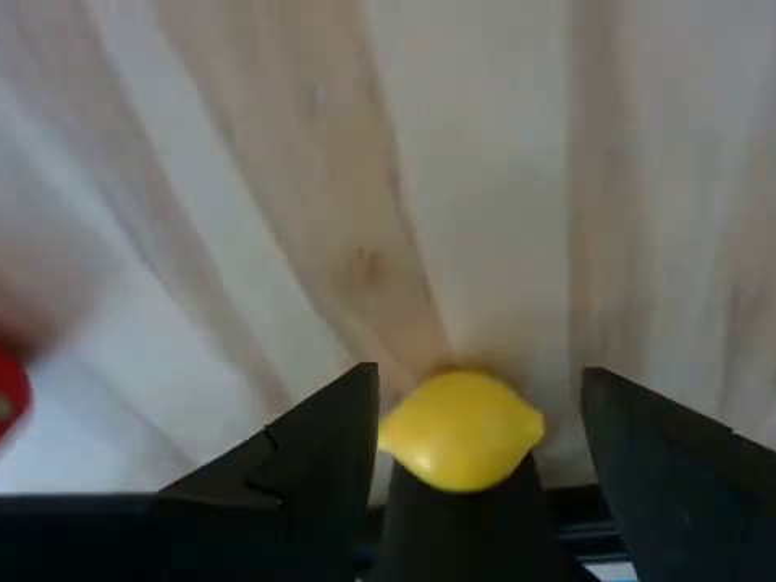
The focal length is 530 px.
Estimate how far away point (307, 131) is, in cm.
12.8
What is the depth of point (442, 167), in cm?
13.6
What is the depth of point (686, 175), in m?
0.140
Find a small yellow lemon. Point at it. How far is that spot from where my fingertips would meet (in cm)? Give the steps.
Where the fingertips would meet: at (483, 387), depth: about 11.0 cm
Small yellow lemon: at (463, 429), depth: about 18.3 cm
Forward = object depth - fingertip depth = 18.3 - 11.0 = 7.3 cm
Right of the fingertips: about 0.0 cm
Down from the fingertips: about 2.7 cm
Distance = sqrt(forward^2 + right^2 + down^2) = sqrt(7.3^2 + 0.0^2 + 2.7^2) = 7.8 cm
